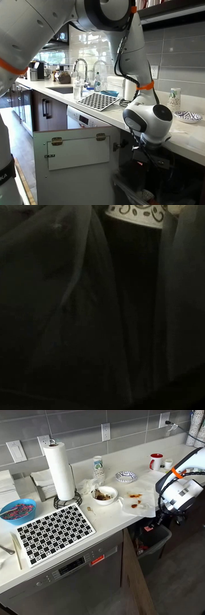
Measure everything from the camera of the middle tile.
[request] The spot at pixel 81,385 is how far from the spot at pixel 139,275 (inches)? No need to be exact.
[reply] 6
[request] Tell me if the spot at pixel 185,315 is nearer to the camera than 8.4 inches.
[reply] Nope.
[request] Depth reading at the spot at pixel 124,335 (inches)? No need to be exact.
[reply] 19
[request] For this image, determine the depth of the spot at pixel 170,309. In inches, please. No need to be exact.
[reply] 18
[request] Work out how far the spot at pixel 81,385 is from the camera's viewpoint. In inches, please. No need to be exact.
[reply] 19
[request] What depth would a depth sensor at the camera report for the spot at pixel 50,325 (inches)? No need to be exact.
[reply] 18
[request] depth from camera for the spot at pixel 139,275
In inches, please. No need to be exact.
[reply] 20
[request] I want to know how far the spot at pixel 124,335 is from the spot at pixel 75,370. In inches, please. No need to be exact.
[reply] 3
